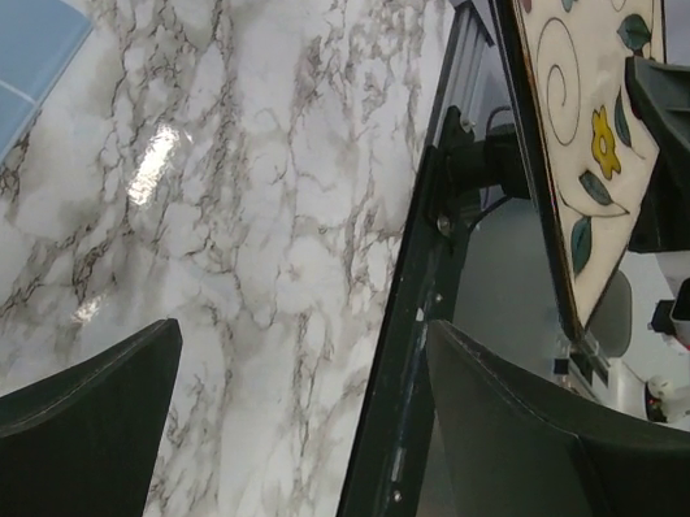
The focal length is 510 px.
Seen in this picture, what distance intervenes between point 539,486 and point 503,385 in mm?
23

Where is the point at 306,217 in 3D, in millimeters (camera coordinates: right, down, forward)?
(-37, -38, 480)

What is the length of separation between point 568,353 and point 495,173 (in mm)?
521

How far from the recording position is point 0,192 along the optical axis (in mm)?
282

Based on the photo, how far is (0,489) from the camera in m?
0.066

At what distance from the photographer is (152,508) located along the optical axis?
33.1 centimetres

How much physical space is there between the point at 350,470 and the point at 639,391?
87.6 centimetres

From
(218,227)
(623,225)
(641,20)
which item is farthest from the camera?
(218,227)

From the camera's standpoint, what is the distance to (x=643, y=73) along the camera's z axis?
0.272 metres

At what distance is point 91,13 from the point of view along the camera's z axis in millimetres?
337

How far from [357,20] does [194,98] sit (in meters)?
0.274

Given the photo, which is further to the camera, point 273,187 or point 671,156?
point 273,187

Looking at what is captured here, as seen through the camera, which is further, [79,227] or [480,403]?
[79,227]

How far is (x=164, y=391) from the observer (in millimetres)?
136

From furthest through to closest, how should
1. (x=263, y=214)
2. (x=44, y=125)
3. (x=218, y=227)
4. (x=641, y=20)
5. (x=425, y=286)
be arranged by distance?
(x=425, y=286)
(x=263, y=214)
(x=218, y=227)
(x=44, y=125)
(x=641, y=20)

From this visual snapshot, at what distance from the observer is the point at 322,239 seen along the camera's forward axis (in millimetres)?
495

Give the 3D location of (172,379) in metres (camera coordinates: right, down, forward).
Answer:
(-0.050, 0.035, 0.144)

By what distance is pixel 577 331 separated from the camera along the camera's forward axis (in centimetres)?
17.7

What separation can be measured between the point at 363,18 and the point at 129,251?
0.407m

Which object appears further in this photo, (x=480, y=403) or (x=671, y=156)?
(x=671, y=156)

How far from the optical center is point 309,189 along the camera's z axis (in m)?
0.489

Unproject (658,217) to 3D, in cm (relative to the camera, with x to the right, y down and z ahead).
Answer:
(19.0, -2.5, 31.5)

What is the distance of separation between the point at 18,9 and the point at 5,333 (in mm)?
193
